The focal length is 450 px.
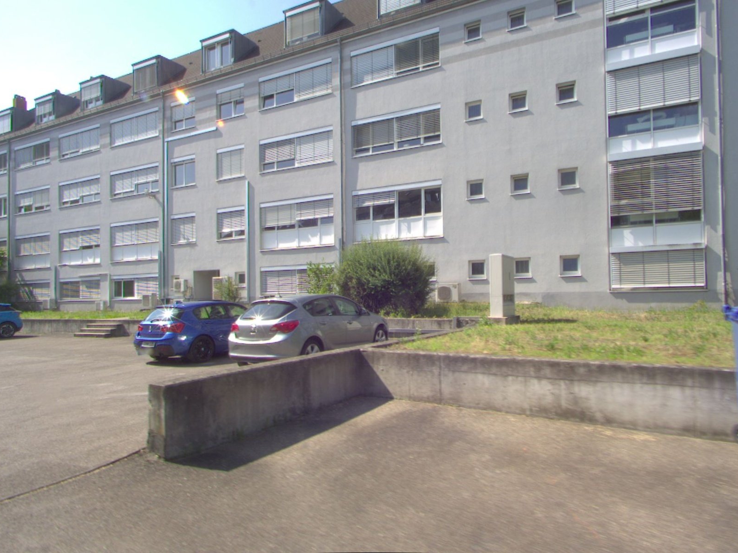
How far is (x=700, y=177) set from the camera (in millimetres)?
14598

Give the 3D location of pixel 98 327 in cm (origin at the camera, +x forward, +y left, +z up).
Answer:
(1875, 1119, -203)

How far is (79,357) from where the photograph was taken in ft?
39.1

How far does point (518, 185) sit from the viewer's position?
1753 cm

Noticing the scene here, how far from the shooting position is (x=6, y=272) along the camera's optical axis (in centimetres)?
2978

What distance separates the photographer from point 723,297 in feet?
47.0

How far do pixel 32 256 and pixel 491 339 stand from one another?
116ft

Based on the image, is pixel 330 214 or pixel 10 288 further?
pixel 10 288

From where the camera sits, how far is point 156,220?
26.2 m

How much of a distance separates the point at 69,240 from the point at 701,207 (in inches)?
1335

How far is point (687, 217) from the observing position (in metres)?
14.9

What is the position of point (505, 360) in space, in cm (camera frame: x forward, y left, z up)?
(538, -163, -96)

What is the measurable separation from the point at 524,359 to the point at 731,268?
13243 millimetres

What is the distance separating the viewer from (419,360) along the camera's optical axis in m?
5.98

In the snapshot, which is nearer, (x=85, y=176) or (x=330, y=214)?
(x=330, y=214)

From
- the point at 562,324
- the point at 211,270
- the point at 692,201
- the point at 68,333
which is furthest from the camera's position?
the point at 211,270

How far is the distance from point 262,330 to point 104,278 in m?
24.4

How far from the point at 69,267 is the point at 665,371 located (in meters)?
33.7

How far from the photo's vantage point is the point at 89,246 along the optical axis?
32.1 metres

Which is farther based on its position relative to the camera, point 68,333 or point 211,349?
point 68,333

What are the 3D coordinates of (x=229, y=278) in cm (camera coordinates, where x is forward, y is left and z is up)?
(2285, 701, -11)

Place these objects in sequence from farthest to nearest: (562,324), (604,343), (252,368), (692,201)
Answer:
1. (692,201)
2. (562,324)
3. (252,368)
4. (604,343)

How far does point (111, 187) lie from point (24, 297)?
11591mm
